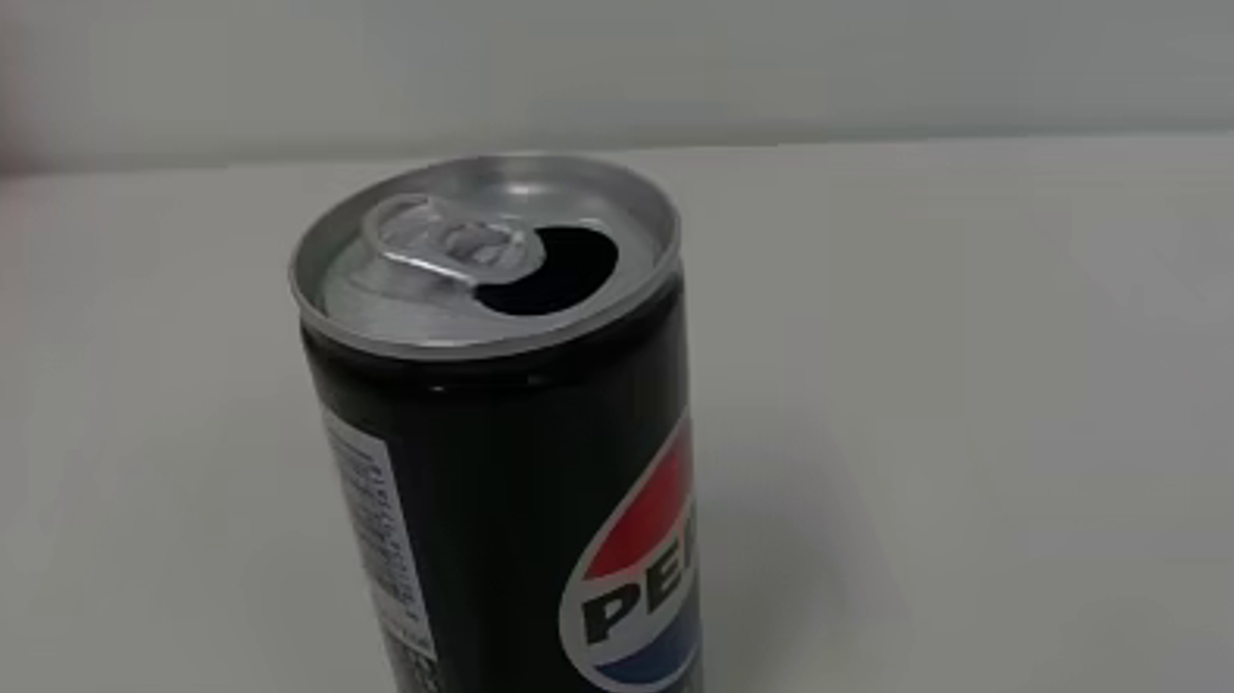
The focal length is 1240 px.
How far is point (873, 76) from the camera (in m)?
0.407
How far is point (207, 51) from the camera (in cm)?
42.6
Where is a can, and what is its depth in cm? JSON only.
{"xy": [501, 394], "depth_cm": 14.8}
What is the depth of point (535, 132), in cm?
43.2
